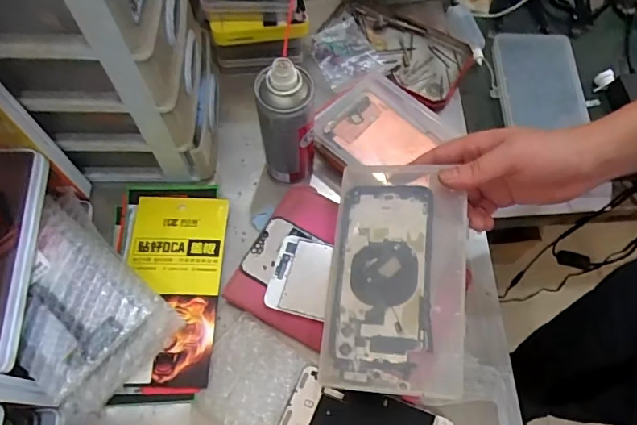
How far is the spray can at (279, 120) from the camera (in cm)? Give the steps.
Endpoints: (282, 56), (282, 183)
Actual span ≈ 12.1 cm
Apparent span = 183 - 56 = 127 px
Focal length ≈ 480 px
Distance = focal length × actual span / apparent span = 480 × 12.1 / 127 = 45.7 cm
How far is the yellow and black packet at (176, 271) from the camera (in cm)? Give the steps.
Endpoints: (183, 196), (159, 391)
Actual span ≈ 18.9 cm
Apparent span = √((183 - 159)² + (391 - 196)²) = 196 px
Distance = focal length × actual span / apparent span = 480 × 18.9 / 196 = 46.3 cm
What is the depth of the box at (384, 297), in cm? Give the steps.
Endpoints: (397, 165), (390, 394)
Actual span ≈ 18.4 cm
Apparent span = √((397 - 390)² + (394 - 165)²) = 229 px
Distance = focal length × actual span / apparent span = 480 × 18.4 / 229 = 38.6 cm
